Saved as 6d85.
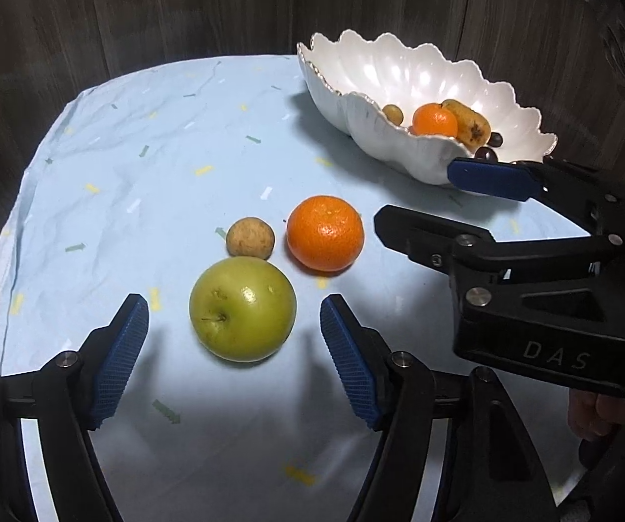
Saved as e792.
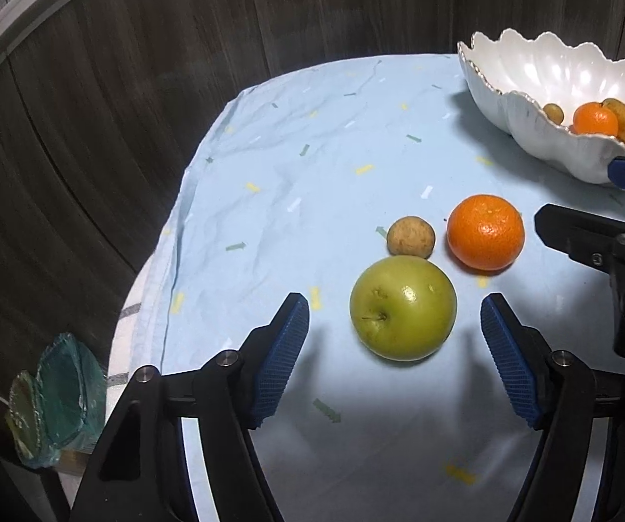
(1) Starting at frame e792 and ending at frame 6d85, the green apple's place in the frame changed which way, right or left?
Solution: left
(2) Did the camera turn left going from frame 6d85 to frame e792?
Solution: yes
